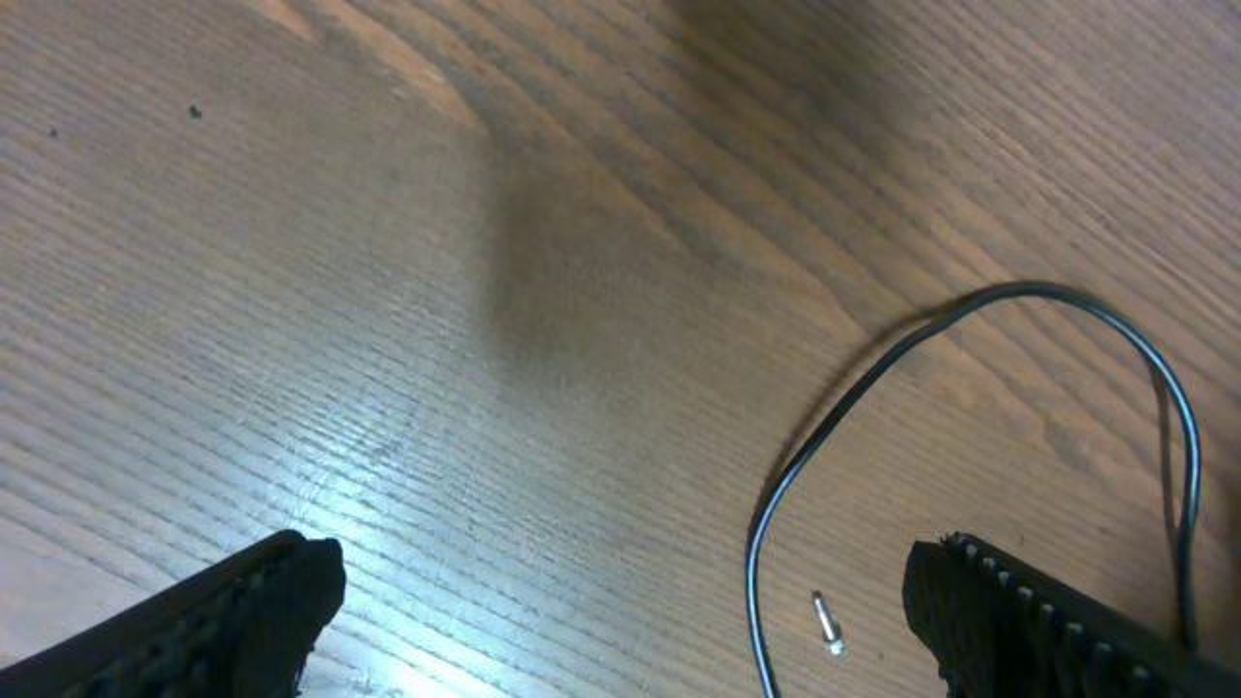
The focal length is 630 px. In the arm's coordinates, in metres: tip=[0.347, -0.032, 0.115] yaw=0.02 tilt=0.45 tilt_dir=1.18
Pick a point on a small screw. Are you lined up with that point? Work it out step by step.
Small screw: pixel (834, 638)
Going straight down, the gripper lands at: (553, 430)
Error right in the image ≈ 0.108 m
Error up in the image ≈ -0.083 m
Image right, in the arm's axes = (cos(yaw), sin(yaw)) = (cos(0.02), sin(0.02)) = (1.000, 0.020)
Image up, in the arm's axes = (-sin(yaw), cos(yaw)) = (-0.020, 1.000)
Move = error right × image right + error up × image up = 0.108 × (1.000, 0.020) + (-0.083) × (-0.020, 1.000) = (0.110, -0.081) m
Target = tip + move = (0.347, -0.032) + (0.110, -0.081) = (0.457, -0.113) m
Distance to move = √(0.110² + (-0.081)²) = 0.137 m
Lined up (within 0.02 m)? 0.137 ≥ 0.02, so no
